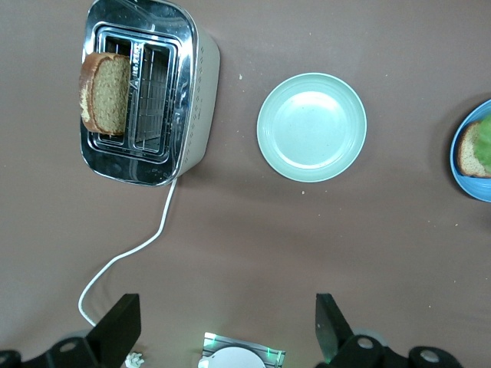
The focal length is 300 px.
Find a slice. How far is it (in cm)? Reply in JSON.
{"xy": [104, 73], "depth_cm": 36.7}
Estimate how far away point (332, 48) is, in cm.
52.7
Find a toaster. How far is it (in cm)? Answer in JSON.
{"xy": [174, 57], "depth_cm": 37.9}
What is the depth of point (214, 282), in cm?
67.4
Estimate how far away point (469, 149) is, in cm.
53.1
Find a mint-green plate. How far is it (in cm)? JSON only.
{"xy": [312, 118], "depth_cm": 55.5}
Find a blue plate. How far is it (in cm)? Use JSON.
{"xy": [478, 187], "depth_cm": 55.7}
